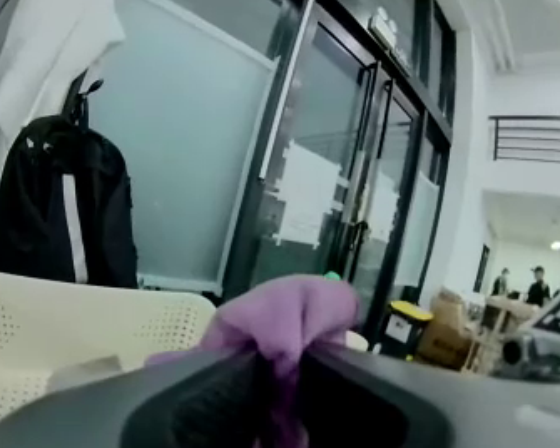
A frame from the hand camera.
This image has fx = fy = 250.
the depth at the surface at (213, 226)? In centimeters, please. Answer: The camera is 121.6 centimeters from the surface at (213, 226).
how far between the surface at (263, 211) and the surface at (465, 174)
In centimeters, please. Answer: Estimated: 277.6 centimeters.
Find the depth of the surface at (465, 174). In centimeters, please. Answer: Its depth is about 266.3 centimeters.
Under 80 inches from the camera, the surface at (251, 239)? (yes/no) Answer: yes
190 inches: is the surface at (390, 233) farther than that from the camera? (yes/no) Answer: no
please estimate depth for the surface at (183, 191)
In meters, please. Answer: Depth: 1.091 meters.
